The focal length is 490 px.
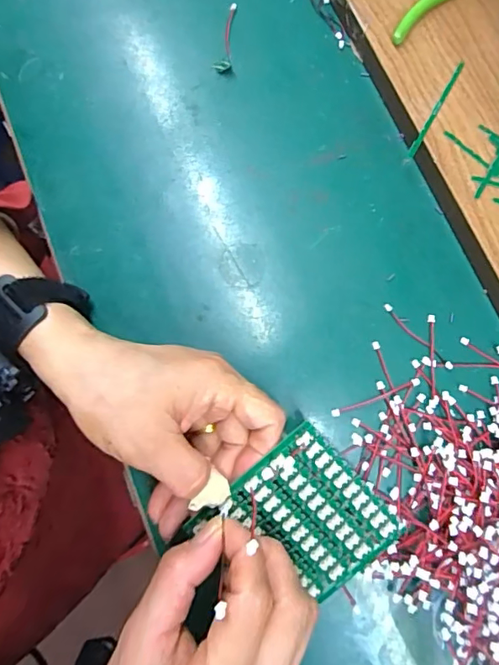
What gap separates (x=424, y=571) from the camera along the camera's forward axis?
29.1cm

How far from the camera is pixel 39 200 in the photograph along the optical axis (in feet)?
1.13

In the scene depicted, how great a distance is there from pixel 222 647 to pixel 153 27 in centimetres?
39.5

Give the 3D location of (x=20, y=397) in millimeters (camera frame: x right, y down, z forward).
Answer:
(-125, 29, 309)

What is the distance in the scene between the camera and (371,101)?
336mm

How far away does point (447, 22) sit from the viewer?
12.30 inches

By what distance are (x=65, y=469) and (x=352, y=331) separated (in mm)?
249

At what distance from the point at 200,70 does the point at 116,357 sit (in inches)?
9.08

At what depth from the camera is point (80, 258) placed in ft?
1.10

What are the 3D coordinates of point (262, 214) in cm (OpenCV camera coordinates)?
(1.2, -8.9, 33.7)

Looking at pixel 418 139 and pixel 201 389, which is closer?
pixel 201 389

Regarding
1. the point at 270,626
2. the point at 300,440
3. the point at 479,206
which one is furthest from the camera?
the point at 479,206

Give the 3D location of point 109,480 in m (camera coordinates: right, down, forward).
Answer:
(-0.105, 0.107, 0.438)

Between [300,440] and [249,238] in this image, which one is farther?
[249,238]

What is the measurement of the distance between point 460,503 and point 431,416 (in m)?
0.05

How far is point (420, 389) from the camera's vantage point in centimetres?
30.9

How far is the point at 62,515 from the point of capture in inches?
16.47

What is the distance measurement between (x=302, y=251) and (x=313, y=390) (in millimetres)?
92

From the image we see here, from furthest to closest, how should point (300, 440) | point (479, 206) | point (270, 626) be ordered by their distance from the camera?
point (479, 206) → point (300, 440) → point (270, 626)

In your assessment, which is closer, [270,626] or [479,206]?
[270,626]

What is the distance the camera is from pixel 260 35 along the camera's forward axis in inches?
13.71

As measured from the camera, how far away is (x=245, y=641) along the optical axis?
0.23m

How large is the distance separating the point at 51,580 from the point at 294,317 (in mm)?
266
